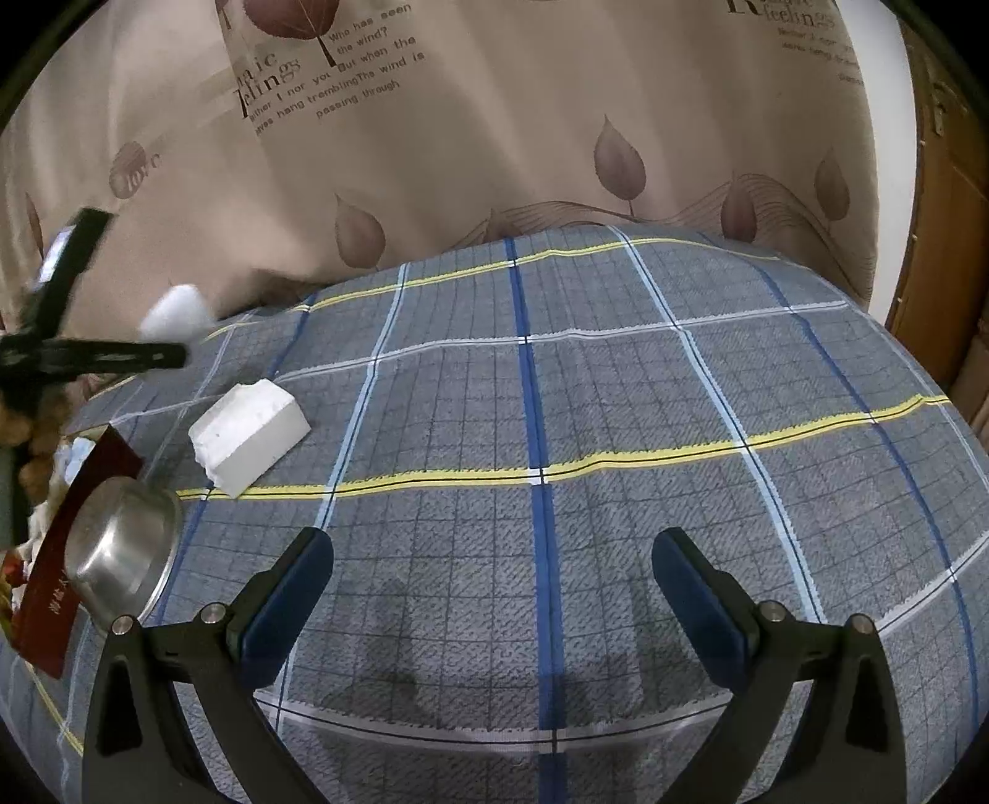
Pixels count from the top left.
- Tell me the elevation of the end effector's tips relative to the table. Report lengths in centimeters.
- 2.0 cm
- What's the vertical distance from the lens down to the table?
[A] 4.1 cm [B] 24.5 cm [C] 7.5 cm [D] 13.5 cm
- [D] 13.5 cm
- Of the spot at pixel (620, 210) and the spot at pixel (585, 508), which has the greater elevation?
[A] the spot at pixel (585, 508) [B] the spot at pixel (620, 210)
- [B] the spot at pixel (620, 210)
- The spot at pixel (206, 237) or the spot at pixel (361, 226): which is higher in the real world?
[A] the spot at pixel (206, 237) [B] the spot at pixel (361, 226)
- [A] the spot at pixel (206, 237)
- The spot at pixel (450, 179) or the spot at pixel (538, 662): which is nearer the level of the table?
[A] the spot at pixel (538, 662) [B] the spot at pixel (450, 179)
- [A] the spot at pixel (538, 662)
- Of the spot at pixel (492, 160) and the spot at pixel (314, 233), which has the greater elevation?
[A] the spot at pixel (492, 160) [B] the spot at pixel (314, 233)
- [A] the spot at pixel (492, 160)
